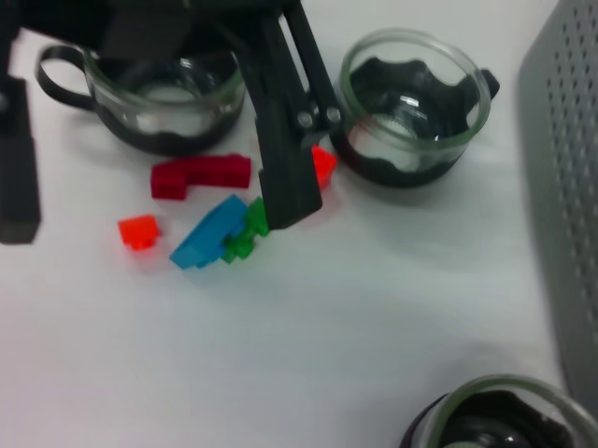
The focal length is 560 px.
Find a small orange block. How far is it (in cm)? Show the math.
Pixel: (140, 232)
Edges: (122, 237), (158, 229)
Apparent size = √((158 - 122)² + (237 - 229)²) = 37 px
Physical size ≈ 1.6 cm
Depth = focal length × physical size / apparent size = 560 × 1.6 / 37 = 24.2 cm
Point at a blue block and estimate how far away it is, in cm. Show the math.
Pixel: (202, 247)
Edges: (185, 268), (243, 203)
Apparent size = √((243 - 185)² + (268 - 203)²) = 87 px
Physical size ≈ 3.9 cm
Depth = focal length × physical size / apparent size = 560 × 3.9 / 87 = 25.1 cm
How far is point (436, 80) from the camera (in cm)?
30.4
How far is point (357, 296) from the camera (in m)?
0.27
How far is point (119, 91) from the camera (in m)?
0.24
